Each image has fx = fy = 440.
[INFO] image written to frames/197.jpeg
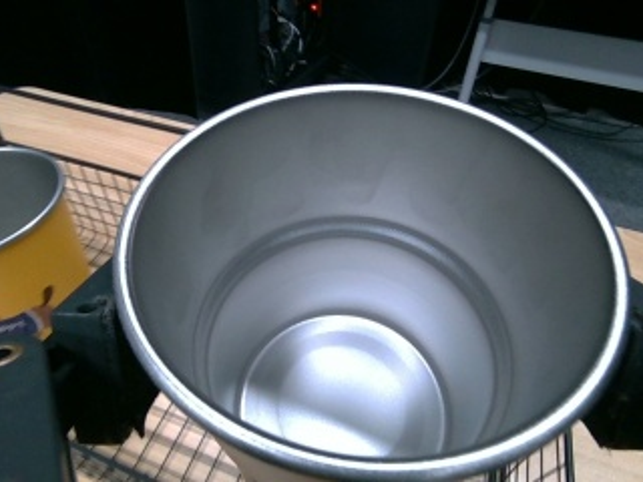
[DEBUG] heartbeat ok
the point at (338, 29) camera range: 1.84 metres.
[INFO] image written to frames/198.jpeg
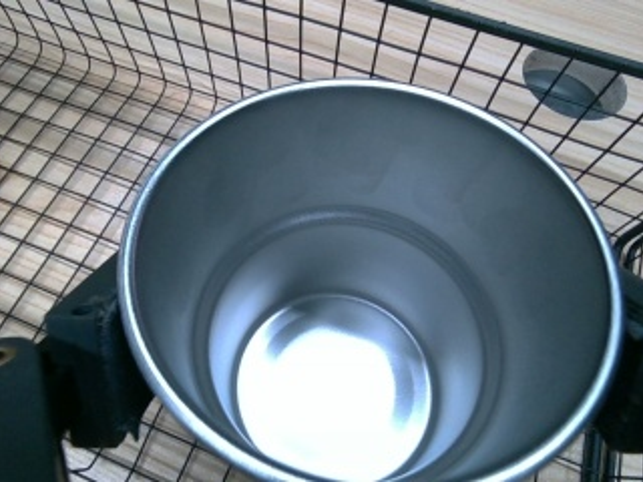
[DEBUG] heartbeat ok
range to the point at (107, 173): 0.18 metres.
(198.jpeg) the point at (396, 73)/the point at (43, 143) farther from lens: The point at (396, 73).
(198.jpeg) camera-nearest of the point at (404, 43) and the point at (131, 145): The point at (131, 145).
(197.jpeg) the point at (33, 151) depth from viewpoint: 0.22 metres.
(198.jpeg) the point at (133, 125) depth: 0.19 metres.
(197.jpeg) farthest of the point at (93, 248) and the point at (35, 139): The point at (35, 139).
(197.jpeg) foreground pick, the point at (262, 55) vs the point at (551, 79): The point at (262, 55).
